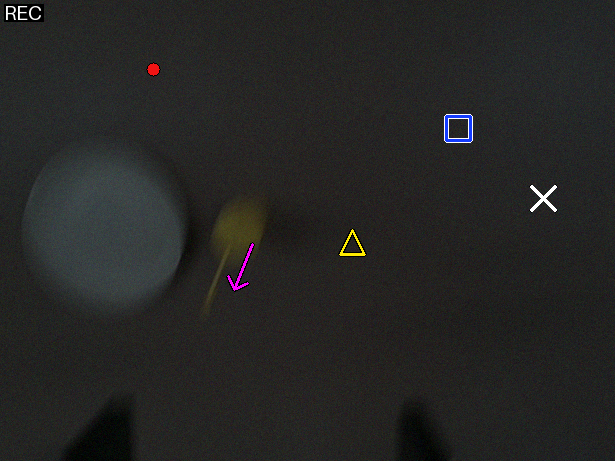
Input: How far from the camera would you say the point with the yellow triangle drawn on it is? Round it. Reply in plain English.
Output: From the lens, the point with the yellow triangle drawn on it is about 0.58 meters away.
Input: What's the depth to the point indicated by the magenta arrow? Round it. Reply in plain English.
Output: The range from the camera to the point indicated by the magenta arrow is 0.60 meters.
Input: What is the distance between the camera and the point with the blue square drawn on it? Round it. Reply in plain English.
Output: The point with the blue square drawn on it lies at roughly 0.56 meters from the camera.
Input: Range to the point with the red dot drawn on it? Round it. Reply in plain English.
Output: The point with the red dot drawn on it lies at roughly 0.55 meters from the camera.
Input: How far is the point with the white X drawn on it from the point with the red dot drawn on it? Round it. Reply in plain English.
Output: The distance from the point with the white X drawn on it to the point with the red dot drawn on it is 0.51 meters.
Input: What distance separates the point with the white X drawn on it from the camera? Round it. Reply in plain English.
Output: The image puts the point with the white X drawn on it at a depth of 0.58 meters.
